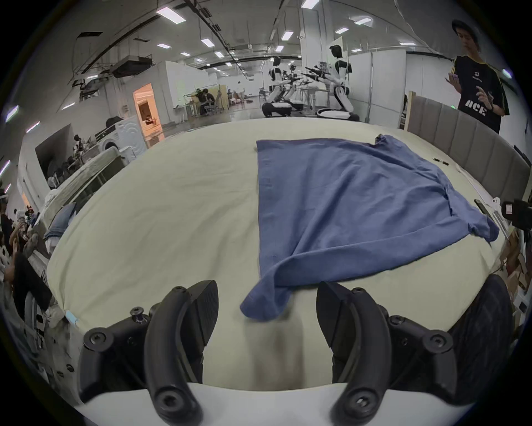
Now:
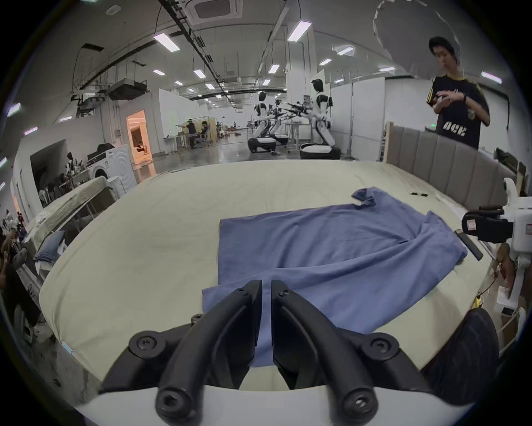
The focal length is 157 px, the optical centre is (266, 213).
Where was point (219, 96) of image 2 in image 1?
[229, 64]
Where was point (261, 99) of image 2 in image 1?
[275, 64]
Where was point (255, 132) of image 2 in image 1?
[269, 98]
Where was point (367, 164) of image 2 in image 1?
[388, 129]
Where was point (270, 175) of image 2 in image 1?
[295, 127]
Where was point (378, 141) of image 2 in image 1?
[398, 112]
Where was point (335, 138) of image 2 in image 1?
[353, 105]
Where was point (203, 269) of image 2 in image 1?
[241, 199]
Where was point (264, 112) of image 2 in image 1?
[278, 76]
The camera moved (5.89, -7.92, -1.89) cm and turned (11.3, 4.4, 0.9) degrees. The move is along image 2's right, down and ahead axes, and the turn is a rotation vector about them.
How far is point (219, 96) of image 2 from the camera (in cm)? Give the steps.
In image 1: (229, 64)
Lens distortion: too large to triangulate
Depth ≈ 603.0 cm
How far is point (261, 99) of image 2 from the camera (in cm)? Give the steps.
In image 1: (275, 64)
Lens distortion: too large to triangulate
Depth ≈ 318.7 cm
